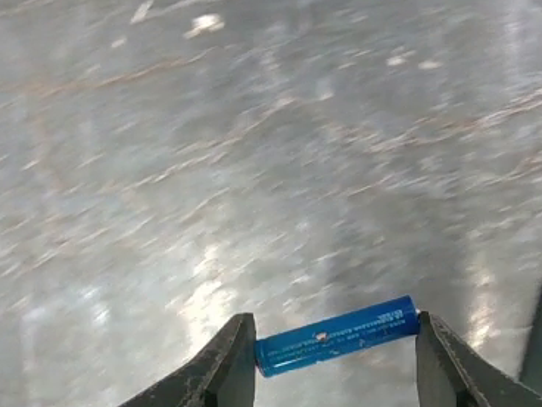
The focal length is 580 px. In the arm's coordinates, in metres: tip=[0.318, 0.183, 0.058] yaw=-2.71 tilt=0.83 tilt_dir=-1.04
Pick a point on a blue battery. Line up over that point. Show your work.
Blue battery: at (392, 320)
Where the gripper would land: (336, 329)
Gap right in the picture ~ 0.014 m
Gap up in the picture ~ 0.002 m
Picture right, in the arm's axes = (cos(yaw), sin(yaw)) = (cos(-2.71), sin(-2.71)) = (-0.908, -0.418)
Picture up, in the arm's axes = (-sin(yaw), cos(yaw)) = (0.418, -0.908)
Move = gap right * picture right + gap up * picture up = 0.014 * (-0.908, -0.418) + 0.002 * (0.418, -0.908) = (-0.012, -0.008) m
New position = tip + move = (0.318, 0.183) + (-0.012, -0.008) = (0.306, 0.175) m
Distance to move = sqrt((-0.012)**2 + (-0.008)**2) = 0.014 m
Lined up before the move (within 0.02 m)? 0.014 < 0.02, so yes
